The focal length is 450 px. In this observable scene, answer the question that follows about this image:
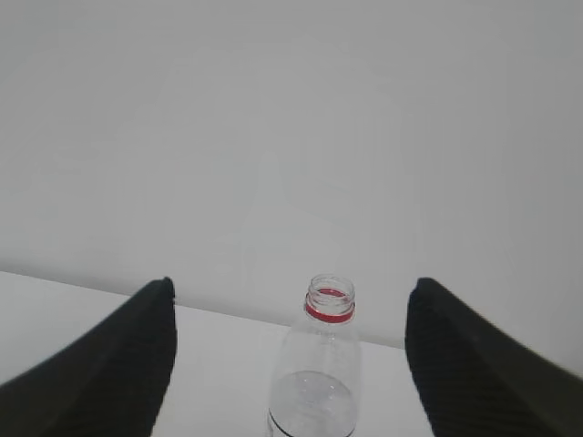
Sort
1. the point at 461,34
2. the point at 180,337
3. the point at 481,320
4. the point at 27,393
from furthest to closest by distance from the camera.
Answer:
the point at 180,337 → the point at 461,34 → the point at 481,320 → the point at 27,393

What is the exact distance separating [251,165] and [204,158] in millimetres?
57

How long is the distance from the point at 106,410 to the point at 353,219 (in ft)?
1.51

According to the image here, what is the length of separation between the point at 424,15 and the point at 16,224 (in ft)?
1.88

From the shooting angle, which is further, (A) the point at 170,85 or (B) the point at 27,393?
(A) the point at 170,85

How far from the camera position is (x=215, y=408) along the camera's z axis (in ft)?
1.49

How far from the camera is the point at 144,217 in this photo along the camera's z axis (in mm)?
573

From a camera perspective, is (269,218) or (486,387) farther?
(269,218)

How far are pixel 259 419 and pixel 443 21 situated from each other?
16.75 inches

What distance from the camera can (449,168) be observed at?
0.48 meters

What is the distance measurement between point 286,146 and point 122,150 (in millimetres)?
201

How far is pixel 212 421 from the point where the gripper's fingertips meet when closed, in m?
0.38

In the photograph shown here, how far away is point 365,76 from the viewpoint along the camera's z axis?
0.46 m

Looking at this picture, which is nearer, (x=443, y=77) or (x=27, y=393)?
(x=27, y=393)

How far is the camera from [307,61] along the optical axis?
461 millimetres

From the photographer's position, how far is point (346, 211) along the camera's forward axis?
1.715ft

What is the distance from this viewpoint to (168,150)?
0.53 meters

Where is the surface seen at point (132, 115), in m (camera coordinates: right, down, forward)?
(-0.186, -0.100, 0.520)

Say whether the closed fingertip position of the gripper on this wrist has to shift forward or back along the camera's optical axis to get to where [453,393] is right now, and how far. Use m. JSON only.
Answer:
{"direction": "back", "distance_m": 0.029}

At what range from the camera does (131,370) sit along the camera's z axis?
90 mm

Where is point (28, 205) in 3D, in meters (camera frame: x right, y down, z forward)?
(-0.350, 0.005, 0.596)

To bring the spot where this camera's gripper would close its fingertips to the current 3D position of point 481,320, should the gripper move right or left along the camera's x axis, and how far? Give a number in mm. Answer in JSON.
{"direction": "right", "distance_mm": 41}

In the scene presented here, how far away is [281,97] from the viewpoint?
1.580 feet

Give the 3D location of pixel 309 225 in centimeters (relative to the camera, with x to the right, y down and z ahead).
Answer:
(1.9, 2.8, 53.8)

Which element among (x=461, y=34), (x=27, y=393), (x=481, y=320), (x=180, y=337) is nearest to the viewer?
(x=27, y=393)

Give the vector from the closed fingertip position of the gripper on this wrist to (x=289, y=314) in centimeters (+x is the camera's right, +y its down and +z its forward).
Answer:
(-0.5, 12.5, 47.4)

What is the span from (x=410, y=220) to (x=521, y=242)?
0.12 metres
